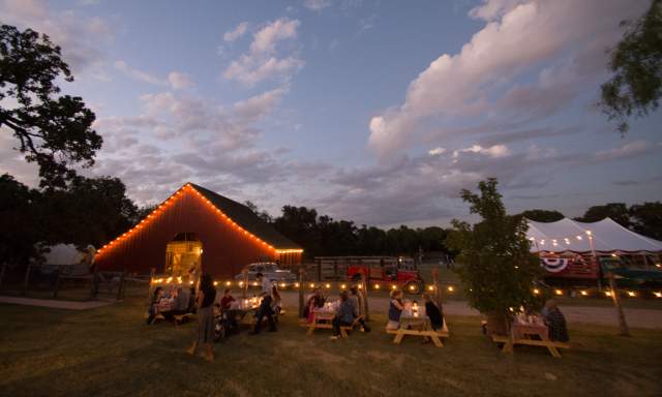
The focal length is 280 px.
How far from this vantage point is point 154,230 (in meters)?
25.0

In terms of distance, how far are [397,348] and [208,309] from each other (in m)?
5.00

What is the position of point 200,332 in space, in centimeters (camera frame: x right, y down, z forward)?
(-322, 330, 692)

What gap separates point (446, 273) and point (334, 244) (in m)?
28.3

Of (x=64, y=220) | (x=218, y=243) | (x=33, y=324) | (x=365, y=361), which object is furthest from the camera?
(x=218, y=243)

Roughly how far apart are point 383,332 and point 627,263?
709 inches

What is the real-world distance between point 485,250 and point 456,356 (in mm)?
2674

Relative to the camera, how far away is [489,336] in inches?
319

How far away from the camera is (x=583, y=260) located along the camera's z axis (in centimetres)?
1692

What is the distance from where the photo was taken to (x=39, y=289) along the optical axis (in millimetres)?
17906

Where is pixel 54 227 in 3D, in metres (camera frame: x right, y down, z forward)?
(-16.39, 1.75, 16.64)

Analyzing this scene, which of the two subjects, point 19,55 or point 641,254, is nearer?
point 19,55

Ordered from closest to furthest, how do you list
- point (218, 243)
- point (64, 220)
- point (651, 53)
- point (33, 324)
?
1. point (651, 53)
2. point (33, 324)
3. point (64, 220)
4. point (218, 243)

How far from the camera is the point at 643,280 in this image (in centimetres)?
1419

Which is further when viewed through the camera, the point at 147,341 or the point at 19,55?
the point at 19,55

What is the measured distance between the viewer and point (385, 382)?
546 centimetres

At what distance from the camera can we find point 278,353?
7.21 meters

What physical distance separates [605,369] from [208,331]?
29.2ft

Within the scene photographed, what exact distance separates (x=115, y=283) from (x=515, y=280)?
23468 millimetres

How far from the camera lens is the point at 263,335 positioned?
8820mm

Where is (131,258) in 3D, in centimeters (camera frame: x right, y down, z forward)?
(-1757, 534, 2480)

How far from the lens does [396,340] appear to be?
7.84m
